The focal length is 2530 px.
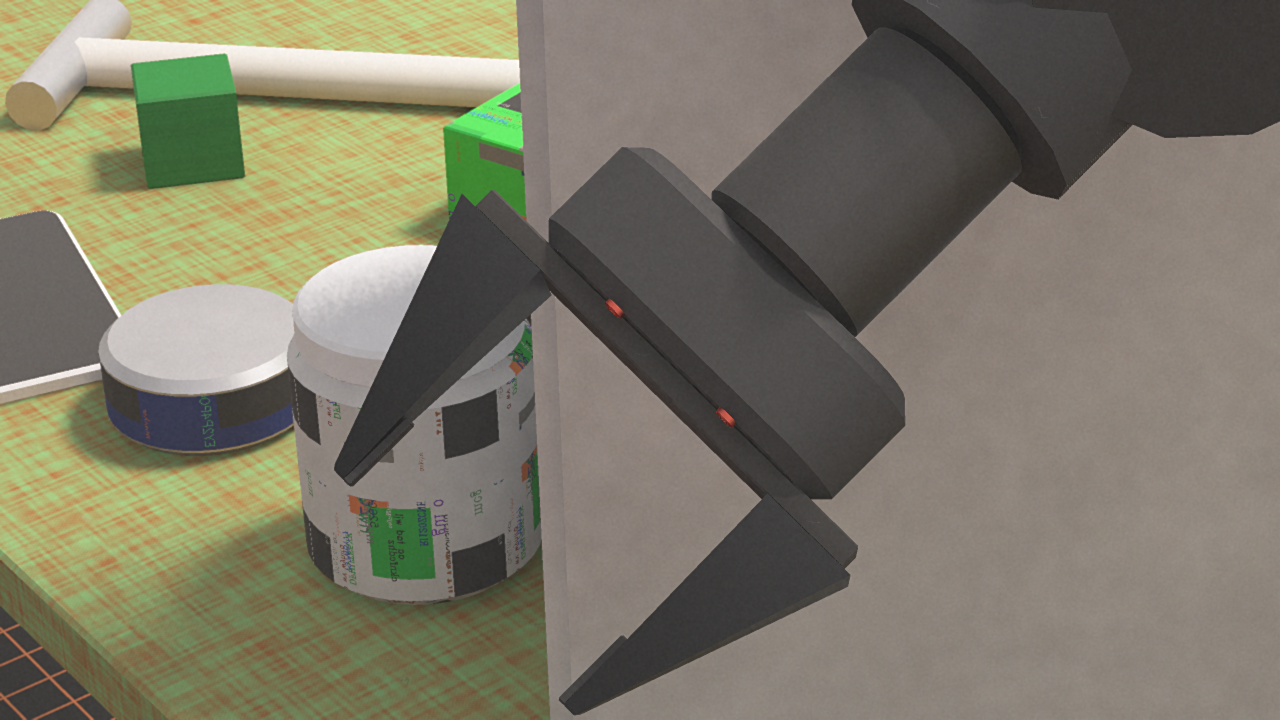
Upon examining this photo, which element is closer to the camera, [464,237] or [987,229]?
[464,237]

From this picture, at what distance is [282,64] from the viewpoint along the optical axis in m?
1.271

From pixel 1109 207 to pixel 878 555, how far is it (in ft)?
0.437

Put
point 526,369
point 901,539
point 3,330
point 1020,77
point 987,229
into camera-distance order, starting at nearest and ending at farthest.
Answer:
point 1020,77, point 987,229, point 901,539, point 526,369, point 3,330

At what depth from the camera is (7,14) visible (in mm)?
1391

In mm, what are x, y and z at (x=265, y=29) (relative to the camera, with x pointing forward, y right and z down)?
(1366, -202, -179)

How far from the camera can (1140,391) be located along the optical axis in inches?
28.39

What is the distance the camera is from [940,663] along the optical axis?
0.777 m

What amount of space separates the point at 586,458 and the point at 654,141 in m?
0.107

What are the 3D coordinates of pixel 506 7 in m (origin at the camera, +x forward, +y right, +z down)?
(1.386, -0.073, -0.193)

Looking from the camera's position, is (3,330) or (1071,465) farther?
(3,330)

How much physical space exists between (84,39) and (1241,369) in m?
0.756

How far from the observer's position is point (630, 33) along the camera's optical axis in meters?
0.680

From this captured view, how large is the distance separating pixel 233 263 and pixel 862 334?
1.589 feet

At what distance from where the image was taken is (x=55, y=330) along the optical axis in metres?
1.070

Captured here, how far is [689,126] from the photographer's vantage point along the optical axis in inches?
27.28

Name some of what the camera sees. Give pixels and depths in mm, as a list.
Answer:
- cube [188, 120]: 1188 mm
- hammer [253, 70]: 1273 mm

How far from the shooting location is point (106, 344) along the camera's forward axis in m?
1.007
